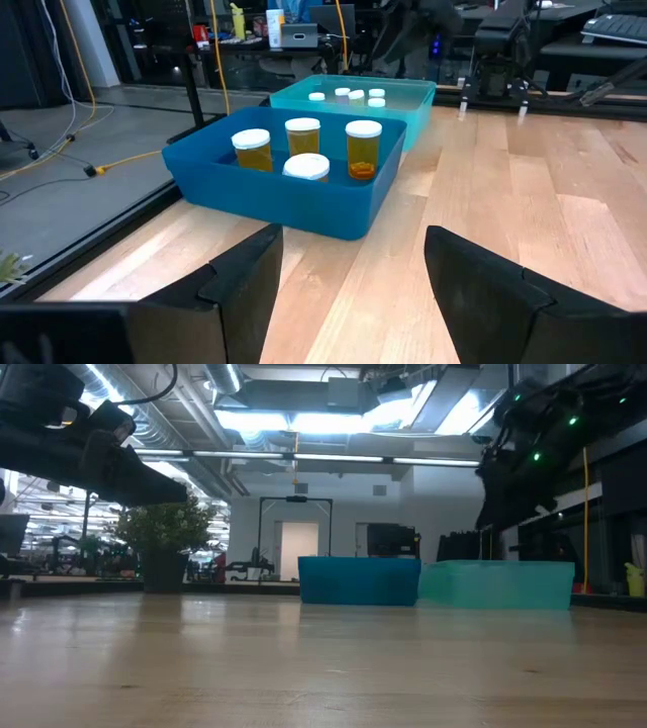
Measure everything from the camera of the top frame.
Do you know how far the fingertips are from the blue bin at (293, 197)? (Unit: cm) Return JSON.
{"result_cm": 21.5}
